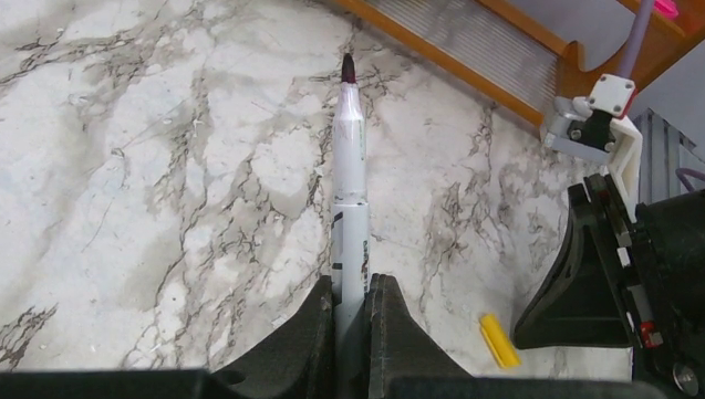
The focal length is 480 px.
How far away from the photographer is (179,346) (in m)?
0.257

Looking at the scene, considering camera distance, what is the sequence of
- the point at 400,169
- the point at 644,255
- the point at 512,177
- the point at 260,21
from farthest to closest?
the point at 512,177 → the point at 260,21 → the point at 400,169 → the point at 644,255

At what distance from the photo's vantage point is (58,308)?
0.245 m

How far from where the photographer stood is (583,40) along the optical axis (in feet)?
2.004

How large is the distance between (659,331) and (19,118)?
40.1 cm

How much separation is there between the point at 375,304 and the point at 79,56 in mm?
311

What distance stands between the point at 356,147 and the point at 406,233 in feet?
0.812

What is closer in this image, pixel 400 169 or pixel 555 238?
pixel 400 169

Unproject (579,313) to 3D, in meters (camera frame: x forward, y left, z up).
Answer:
(0.309, -0.153, -0.077)

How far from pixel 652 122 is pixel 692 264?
46.1 centimetres

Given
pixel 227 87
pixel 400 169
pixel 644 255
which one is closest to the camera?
pixel 644 255

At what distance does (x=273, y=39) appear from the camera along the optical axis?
420mm

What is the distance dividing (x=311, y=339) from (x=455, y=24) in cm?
50.9

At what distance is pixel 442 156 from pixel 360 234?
1.055ft

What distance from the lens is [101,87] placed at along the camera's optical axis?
0.325 m

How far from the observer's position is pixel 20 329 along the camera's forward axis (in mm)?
234

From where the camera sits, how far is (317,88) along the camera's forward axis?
1.340 feet

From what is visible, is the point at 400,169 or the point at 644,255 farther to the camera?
the point at 400,169

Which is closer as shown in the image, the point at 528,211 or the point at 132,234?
the point at 132,234

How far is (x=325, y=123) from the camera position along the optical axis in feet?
1.283

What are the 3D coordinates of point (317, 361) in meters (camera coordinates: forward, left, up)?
(0.080, 0.006, -0.028)

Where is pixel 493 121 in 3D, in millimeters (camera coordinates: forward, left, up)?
(493, -146, 81)

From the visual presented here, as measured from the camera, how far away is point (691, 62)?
59.3cm
